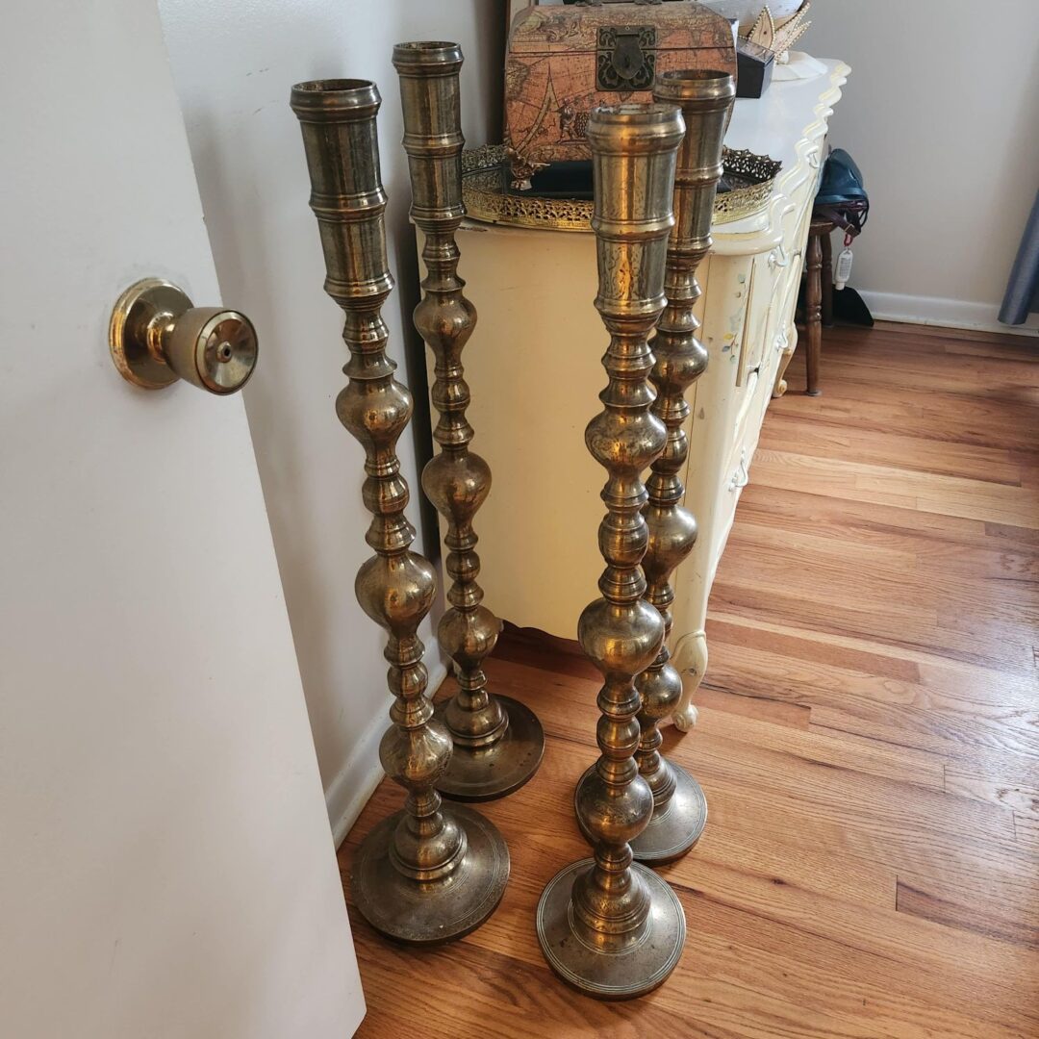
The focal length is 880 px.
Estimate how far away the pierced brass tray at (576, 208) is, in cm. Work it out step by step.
Edge pixels: (461, 188), (771, 190)
Real size ≈ 38.7 cm
Size in pixels = sqrt((771 - 461)^2 + (190 - 188)^2) = 310 px
Distance = focal length * real size / size in pixels = 880 * 38.7 / 310 = 109.9 cm
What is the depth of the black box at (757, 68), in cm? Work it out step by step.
Edge pixels: (748, 41), (748, 99)
Real size ≈ 11.0 cm
Size in pixels = 99 - 41 = 58 px
Distance = focal length * real size / size in pixels = 880 * 11.0 / 58 = 166.9 cm
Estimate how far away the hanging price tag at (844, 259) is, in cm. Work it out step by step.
Edge pixels: (848, 235), (839, 290)
Real size ≈ 16.8 cm
Size in pixels = sqrt((848 - 839)^2 + (290 - 235)^2) = 56 px
Distance = focal length * real size / size in pixels = 880 * 16.8 / 56 = 264.0 cm
